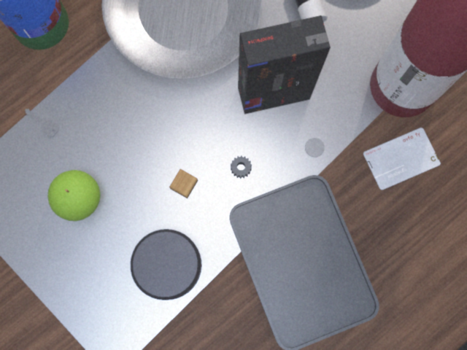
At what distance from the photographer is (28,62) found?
84.4 cm

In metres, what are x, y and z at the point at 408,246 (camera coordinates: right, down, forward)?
(0.219, 0.090, 0.800)

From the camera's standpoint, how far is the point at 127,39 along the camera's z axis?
0.83 m

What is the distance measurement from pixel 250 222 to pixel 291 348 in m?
0.16

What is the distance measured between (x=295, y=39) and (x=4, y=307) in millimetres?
477

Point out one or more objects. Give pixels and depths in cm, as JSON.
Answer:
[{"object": "tray", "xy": [303, 262], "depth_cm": 79.2}, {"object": "box", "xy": [281, 63], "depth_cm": 67.5}]

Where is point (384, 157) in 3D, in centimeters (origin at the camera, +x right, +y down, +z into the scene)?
(19.4, -2.3, 82.1)

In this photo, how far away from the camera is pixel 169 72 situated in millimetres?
822

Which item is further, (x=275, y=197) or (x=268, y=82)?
(x=275, y=197)

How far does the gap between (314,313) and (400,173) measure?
8.26 inches

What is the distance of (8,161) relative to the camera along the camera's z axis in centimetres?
81.9

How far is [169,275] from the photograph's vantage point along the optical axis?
757 millimetres

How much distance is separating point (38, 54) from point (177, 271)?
13.69 inches

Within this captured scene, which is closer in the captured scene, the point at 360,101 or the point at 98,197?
the point at 98,197

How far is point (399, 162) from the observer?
820 mm

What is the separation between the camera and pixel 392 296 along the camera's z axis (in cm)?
78.8

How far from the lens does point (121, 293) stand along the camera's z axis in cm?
78.8

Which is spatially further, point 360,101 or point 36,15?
point 360,101
